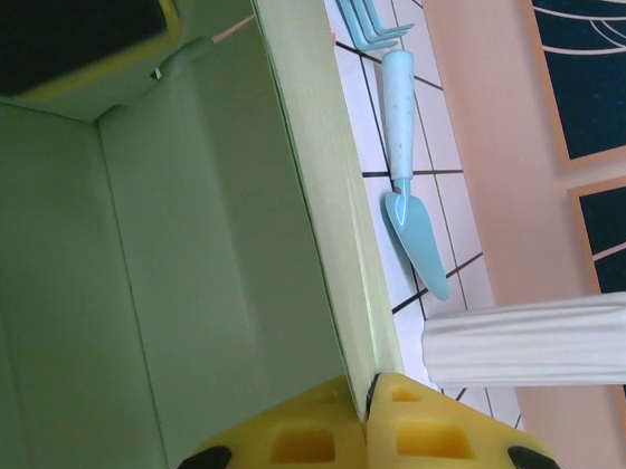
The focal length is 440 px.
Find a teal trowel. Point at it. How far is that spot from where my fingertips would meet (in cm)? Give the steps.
Where the fingertips would meet: at (366, 399), depth: about 9.3 cm
Teal trowel: at (407, 212), depth: about 34.9 cm
Ahead = object depth - fingertip depth = 34.9 - 9.3 = 25.6 cm
Right of the fingertips: about 3.8 cm
Down from the fingertips: about -5.4 cm
Straight-line distance = sqrt(ahead^2 + right^2 + down^2) = sqrt(25.6^2 + 3.8^2 + (-5.4)^2) = 26.4 cm
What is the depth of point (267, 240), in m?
0.126
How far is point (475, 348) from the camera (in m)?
0.316
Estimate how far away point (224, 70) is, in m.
0.125
